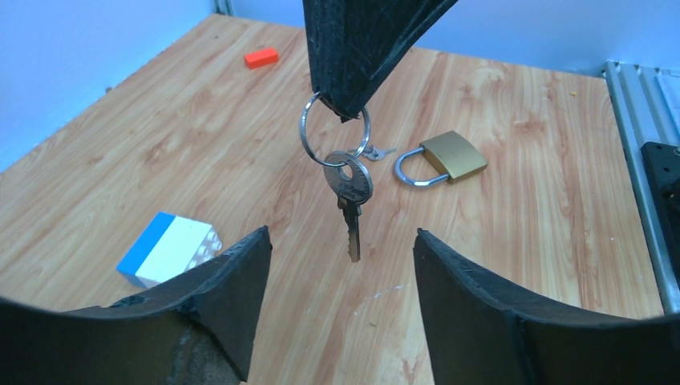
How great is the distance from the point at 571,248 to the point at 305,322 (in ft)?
0.88

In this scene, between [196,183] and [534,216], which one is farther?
[196,183]

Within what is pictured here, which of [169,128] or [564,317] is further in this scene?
[169,128]

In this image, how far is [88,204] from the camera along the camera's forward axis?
0.38 m

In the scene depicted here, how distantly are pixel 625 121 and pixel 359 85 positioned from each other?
0.54m

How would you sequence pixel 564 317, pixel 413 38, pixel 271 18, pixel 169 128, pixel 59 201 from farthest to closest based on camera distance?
pixel 271 18, pixel 169 128, pixel 59 201, pixel 413 38, pixel 564 317

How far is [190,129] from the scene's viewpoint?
0.46 m

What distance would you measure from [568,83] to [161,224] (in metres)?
0.59

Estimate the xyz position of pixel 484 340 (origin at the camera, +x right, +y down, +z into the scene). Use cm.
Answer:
(2.9, 3.0, 7.2)

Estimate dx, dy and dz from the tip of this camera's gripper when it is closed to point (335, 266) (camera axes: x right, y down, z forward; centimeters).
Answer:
(-0.9, 5.0, 18.1)

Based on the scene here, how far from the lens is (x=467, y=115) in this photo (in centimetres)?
47.6

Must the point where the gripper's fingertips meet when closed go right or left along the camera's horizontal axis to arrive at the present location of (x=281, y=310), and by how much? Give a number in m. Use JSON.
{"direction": "left", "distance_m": 0.055}

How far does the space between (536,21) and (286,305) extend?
1.904ft

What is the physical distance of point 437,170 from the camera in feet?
1.34

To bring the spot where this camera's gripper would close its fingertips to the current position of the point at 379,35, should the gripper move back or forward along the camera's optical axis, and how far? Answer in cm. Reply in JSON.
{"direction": "back", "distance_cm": 6.1}

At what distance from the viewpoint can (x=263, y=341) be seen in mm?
287

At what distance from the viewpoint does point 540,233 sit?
354 mm

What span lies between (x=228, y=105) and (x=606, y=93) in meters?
0.56

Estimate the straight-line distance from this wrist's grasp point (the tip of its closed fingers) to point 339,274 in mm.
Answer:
184

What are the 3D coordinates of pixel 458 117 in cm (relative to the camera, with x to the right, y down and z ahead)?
(15.3, -10.7, 47.3)

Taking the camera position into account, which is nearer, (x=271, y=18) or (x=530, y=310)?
(x=530, y=310)

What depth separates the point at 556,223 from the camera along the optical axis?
14.25 inches

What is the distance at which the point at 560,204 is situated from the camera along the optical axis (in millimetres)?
378

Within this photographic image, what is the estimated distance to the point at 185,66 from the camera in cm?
55.4

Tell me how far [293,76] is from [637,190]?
47.4 cm

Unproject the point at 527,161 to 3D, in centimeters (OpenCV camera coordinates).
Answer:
(22.0, -4.2, 42.0)

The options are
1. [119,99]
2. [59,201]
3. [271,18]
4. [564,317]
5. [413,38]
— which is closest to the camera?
[564,317]
